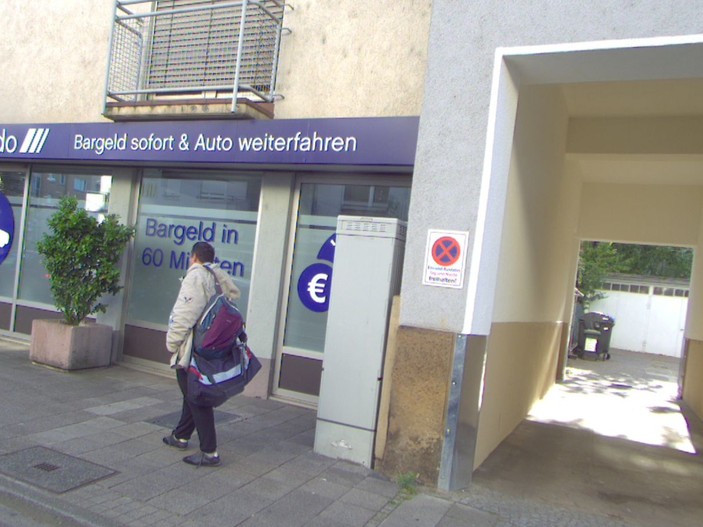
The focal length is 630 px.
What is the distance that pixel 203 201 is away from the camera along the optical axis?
31.2 ft

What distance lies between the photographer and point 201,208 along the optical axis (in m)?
9.11

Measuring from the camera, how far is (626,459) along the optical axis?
22.0 ft

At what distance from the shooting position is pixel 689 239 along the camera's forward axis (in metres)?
13.5

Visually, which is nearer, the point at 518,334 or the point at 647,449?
the point at 518,334

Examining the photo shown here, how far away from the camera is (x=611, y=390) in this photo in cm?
1347

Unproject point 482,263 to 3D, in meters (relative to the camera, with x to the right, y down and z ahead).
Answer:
(0.93, 0.00, 4.69)

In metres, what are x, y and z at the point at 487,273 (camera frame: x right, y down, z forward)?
(0.98, 0.07, 4.77)

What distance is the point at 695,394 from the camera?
11.9 metres

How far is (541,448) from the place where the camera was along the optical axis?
6.63 meters

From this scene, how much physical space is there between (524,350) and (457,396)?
3199 mm

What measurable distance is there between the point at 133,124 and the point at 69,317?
90.7 inches

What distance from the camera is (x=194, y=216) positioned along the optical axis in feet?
24.3

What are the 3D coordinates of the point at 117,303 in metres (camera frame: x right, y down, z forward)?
(-2.95, 0.48, 7.65)

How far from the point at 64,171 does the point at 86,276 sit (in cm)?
263

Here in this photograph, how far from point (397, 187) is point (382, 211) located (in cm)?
321

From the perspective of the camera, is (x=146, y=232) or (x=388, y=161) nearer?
(x=388, y=161)

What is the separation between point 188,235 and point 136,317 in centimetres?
133

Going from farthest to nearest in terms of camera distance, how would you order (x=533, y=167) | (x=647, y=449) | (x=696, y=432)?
(x=696, y=432) → (x=647, y=449) → (x=533, y=167)

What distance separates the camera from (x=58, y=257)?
6.75 metres

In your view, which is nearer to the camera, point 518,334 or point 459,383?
point 459,383

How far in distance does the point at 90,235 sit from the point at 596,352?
56.4 feet

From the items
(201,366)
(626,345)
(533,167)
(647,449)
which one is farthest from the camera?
(626,345)
